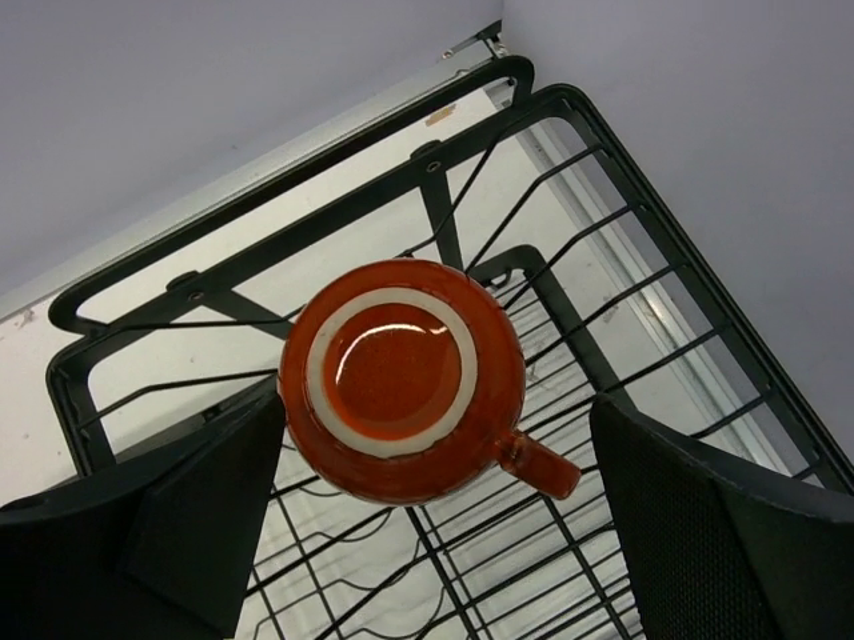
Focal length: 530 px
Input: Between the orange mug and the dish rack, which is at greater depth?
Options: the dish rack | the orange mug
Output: the dish rack
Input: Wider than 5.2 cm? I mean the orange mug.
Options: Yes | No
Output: Yes
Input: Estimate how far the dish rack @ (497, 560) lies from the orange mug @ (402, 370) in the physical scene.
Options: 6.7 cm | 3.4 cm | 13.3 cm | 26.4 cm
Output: 26.4 cm
